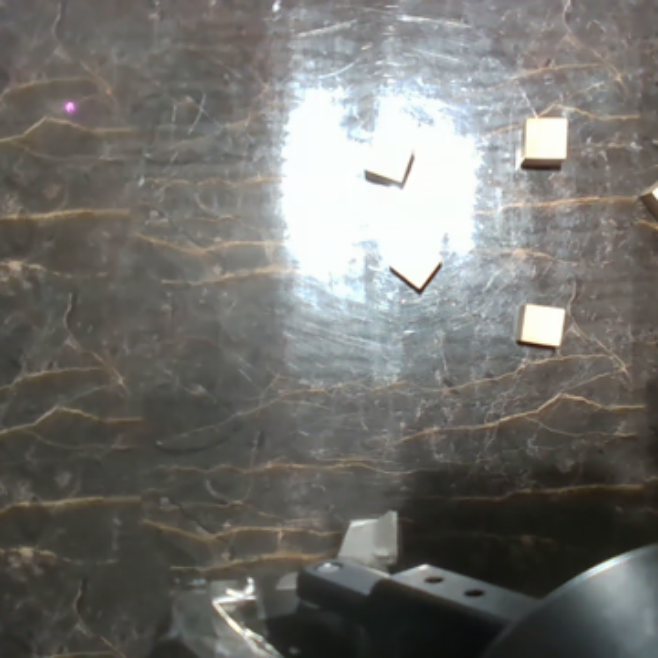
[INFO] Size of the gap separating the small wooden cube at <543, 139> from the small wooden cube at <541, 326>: 69 mm
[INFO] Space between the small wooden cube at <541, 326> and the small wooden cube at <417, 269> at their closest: 47 mm
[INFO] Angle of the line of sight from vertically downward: 6°
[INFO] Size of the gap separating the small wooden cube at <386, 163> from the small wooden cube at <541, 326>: 87 mm
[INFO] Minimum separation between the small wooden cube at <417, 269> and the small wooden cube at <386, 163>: 35 mm
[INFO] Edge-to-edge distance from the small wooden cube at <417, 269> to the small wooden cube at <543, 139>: 62 mm
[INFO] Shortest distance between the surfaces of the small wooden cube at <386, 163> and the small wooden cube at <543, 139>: 54 mm
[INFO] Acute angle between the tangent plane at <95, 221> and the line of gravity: 90°
